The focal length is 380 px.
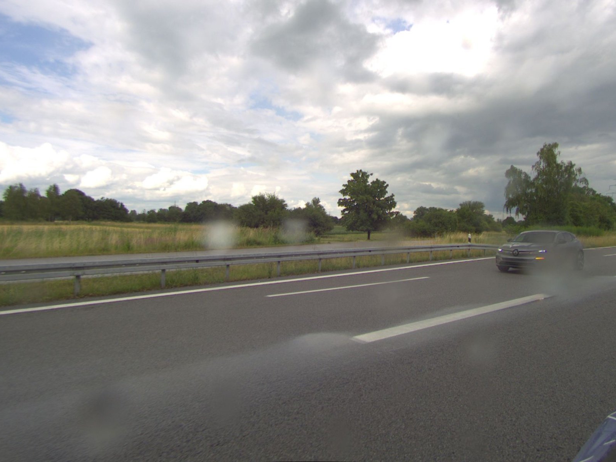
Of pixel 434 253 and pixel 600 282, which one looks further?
pixel 434 253

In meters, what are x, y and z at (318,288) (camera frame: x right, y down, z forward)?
(0.26, 1.39, 9.54)

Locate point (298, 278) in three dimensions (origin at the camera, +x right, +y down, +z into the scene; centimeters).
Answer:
(-27, 138, 1167)

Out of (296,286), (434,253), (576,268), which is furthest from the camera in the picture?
(434,253)

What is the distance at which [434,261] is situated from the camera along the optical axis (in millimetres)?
17191

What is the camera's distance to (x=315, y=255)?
14.0 m

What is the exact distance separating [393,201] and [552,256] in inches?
1519

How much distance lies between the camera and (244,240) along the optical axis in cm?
2468

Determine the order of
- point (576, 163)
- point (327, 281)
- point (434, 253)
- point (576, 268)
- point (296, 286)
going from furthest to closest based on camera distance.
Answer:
point (576, 163) → point (434, 253) → point (576, 268) → point (327, 281) → point (296, 286)

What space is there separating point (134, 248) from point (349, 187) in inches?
1446

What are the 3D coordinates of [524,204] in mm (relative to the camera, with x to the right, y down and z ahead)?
(41419, -4877, 72607)

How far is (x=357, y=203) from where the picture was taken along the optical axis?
5227 centimetres

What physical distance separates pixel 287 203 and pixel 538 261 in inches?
2053

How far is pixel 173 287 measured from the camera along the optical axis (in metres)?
9.88

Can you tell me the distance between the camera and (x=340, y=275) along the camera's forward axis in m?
12.3

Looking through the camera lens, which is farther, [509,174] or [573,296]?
[509,174]

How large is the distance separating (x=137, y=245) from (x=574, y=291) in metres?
18.2

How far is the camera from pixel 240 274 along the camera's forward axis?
11953mm

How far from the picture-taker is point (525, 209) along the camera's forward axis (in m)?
75.4

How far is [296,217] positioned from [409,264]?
5006cm

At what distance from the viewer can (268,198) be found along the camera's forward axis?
200 feet

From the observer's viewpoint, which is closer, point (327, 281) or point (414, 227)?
point (327, 281)

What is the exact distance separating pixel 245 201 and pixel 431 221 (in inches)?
1252
